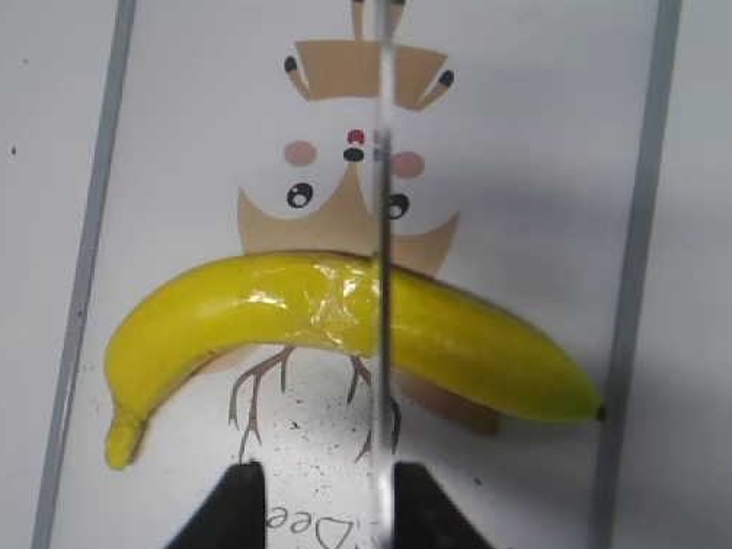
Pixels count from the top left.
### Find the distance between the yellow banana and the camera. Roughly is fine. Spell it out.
nine inches

